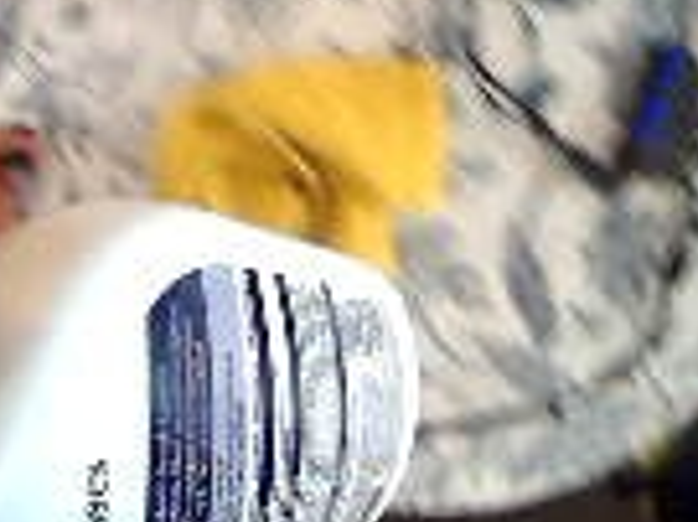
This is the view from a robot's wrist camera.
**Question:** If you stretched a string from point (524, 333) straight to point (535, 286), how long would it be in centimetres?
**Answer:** 3.5

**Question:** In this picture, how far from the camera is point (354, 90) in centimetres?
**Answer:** 22.3

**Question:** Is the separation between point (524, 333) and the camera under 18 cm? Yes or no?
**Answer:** No.

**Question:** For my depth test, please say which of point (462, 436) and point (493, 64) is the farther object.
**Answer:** point (462, 436)

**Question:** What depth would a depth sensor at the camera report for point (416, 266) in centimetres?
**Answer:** 26.7

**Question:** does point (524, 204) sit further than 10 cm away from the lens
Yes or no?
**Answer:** Yes.

